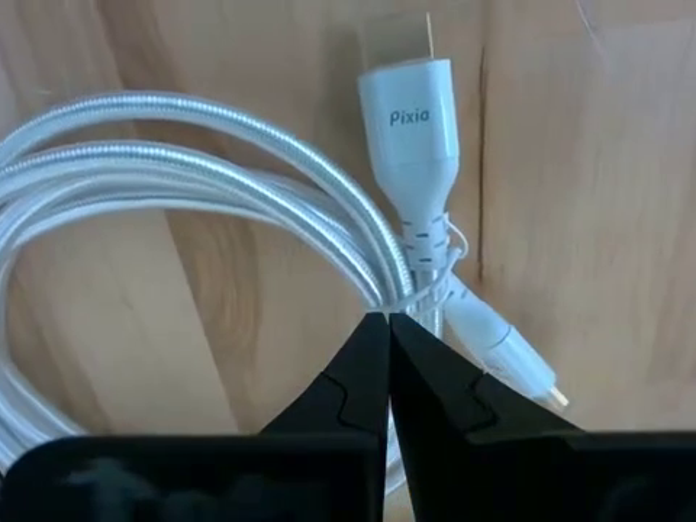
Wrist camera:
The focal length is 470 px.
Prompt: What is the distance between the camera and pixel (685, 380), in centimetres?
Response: It's roughly 14.0 centimetres from the lens.

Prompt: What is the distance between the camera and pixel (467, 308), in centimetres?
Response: It's roughly 12.1 centimetres from the lens.

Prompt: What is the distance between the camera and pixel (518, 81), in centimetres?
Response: It's roughly 10.5 centimetres from the lens.

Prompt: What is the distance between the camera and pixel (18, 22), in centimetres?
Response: It's roughly 10.6 centimetres from the lens.

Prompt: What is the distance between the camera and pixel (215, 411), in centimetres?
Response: It's roughly 15.5 centimetres from the lens.

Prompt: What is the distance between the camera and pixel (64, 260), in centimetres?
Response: It's roughly 13.3 centimetres from the lens.

